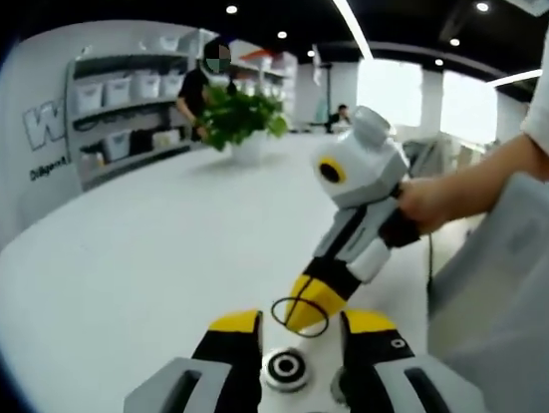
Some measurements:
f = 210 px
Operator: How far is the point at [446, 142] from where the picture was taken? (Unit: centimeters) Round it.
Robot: 344
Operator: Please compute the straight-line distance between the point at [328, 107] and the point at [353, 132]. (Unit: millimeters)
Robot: 2009
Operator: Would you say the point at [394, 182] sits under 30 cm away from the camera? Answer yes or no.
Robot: yes
